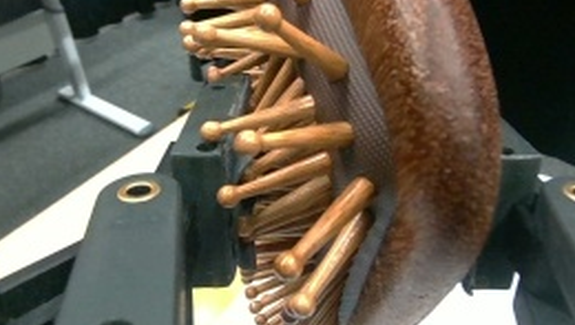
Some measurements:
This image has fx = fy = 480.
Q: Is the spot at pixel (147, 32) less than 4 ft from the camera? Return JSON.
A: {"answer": false}
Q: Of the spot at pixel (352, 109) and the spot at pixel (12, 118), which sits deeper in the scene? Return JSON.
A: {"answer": "spot at pixel (12, 118)"}
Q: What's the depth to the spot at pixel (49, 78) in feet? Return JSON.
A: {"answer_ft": 6.9}
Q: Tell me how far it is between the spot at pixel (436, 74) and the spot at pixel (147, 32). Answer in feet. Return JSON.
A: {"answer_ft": 8.4}
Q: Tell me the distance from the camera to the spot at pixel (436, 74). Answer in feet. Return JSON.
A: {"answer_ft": 0.2}
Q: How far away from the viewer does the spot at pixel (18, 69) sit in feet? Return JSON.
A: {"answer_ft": 7.2}
